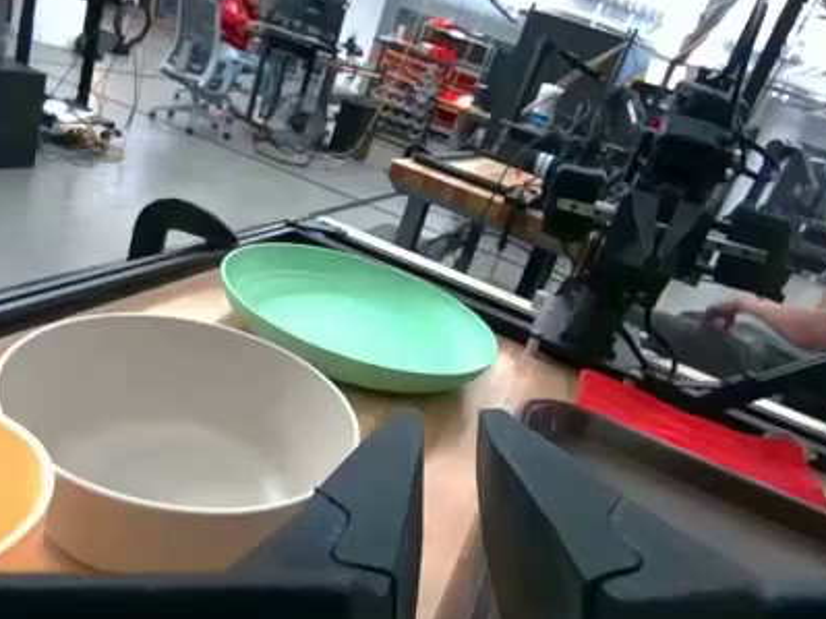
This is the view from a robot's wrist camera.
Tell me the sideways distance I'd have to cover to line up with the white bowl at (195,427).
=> 12.8 cm left
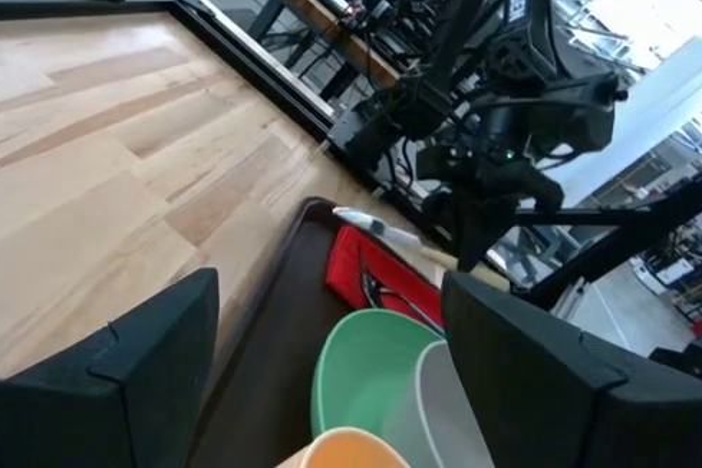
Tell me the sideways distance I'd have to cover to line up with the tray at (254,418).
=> 3.6 cm left
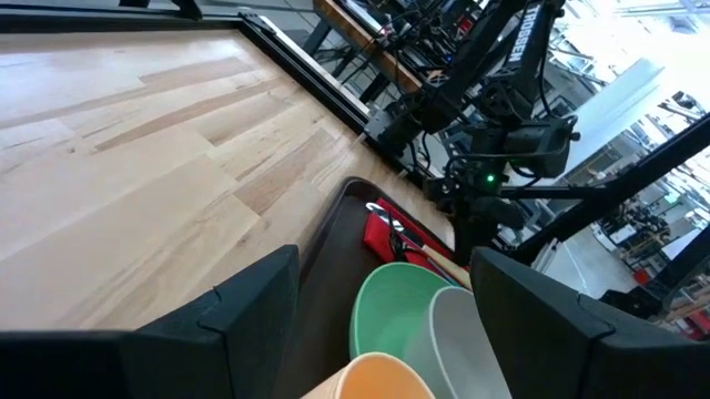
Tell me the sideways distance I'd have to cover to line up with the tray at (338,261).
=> 3.2 cm left
